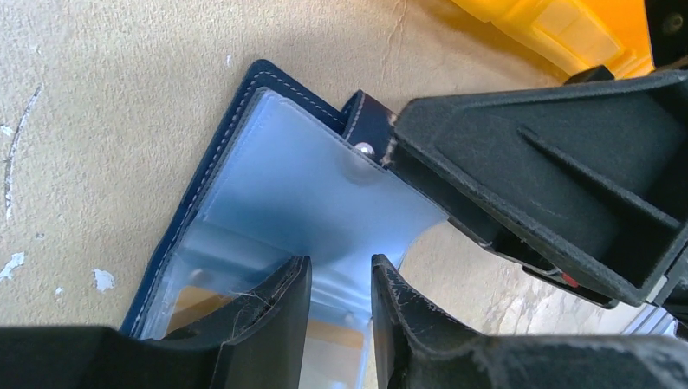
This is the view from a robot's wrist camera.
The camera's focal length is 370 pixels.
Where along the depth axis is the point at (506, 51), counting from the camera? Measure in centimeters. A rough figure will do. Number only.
22
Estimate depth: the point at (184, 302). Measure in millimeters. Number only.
127
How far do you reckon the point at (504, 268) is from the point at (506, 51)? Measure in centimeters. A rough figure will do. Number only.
14
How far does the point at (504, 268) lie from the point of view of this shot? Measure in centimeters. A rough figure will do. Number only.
25
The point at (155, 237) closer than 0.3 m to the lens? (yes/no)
yes
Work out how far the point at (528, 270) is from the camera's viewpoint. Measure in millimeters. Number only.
158
